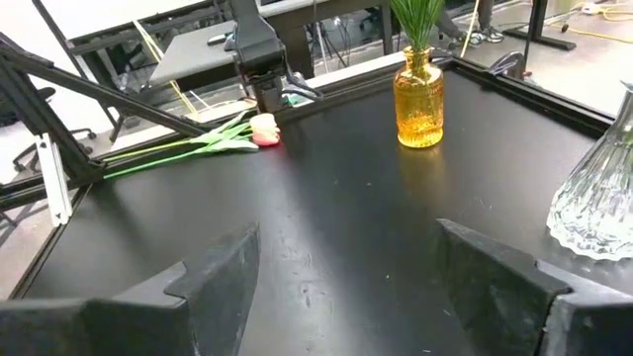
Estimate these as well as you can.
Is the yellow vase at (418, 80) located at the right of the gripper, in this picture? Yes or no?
yes
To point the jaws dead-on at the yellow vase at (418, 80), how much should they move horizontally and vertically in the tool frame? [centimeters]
right by 10.8 centimeters; up by 3.1 centimeters
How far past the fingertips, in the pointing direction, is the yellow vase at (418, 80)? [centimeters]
32.4 centimeters
